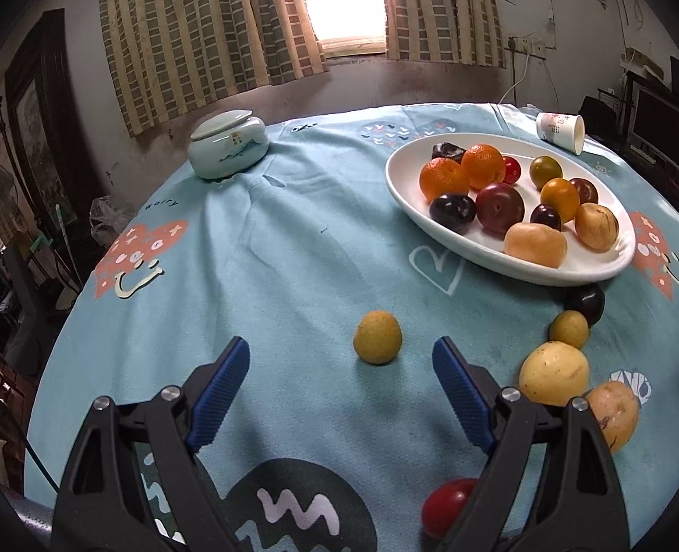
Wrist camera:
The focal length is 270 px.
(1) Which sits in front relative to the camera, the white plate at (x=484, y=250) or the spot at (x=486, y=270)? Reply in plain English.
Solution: Pretty sure it's the white plate at (x=484, y=250).
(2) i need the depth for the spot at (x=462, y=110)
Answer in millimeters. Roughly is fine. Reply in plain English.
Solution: Somewhere near 430 millimeters.
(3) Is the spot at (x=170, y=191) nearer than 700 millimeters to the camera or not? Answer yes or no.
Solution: Yes.
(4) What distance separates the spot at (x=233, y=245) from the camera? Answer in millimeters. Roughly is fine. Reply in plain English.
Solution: The spot at (x=233, y=245) sits about 231 millimeters away.
